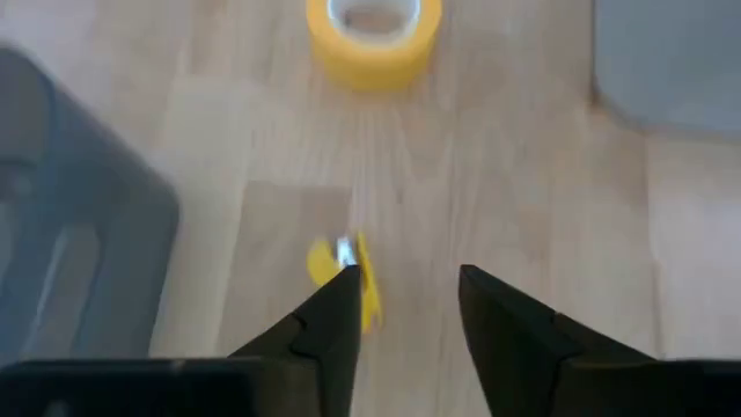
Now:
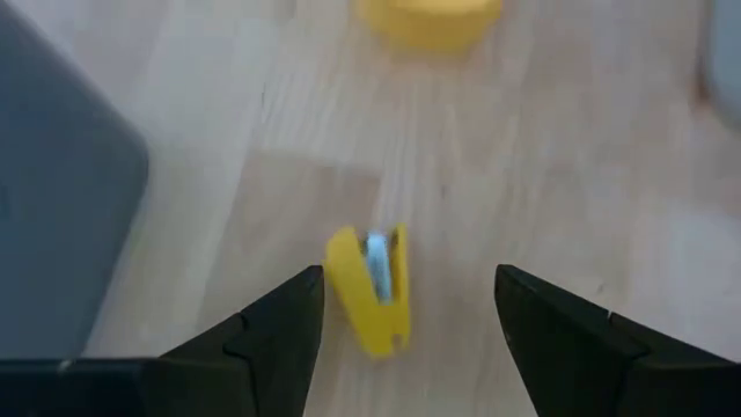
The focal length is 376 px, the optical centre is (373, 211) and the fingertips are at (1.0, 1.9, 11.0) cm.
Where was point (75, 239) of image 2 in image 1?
[135, 265]
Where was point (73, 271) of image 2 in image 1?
[134, 290]
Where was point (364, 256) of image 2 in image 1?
[335, 260]
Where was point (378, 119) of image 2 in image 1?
[343, 149]
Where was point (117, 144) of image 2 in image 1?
[155, 191]
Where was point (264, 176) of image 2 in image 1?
[261, 202]
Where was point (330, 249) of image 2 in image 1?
[310, 255]
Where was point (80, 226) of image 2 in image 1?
[137, 255]
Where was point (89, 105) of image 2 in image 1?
[135, 166]
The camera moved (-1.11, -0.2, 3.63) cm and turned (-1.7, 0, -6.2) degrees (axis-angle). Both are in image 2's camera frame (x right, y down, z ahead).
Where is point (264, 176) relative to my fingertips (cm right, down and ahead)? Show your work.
Same point in image 1: (261, 202)
Lens distortion: small
Corrected for the turn = (261, 202) rotated by (1.7, 0, 6.2) degrees = (263, 179)
Shift in y = 179 − 176 = 3 px, too small to triangulate
Estimated depth ≈ 12.4 cm
Right of the camera = (x − centre x) × depth / focal length = (264 − 373) × 12.4 / 376 = -3.6 cm
Down from the camera = (y − centre y) × depth / focal length = (176 − 211) × 12.4 / 376 = -1.2 cm
From the fingertips = (right, down, depth) − fingertips = (-3.6, -1.2, 12.4) − (1.0, 1.9, 11.0) = (-4.6, -3.1, 1.4) cm
Between the fingers? no
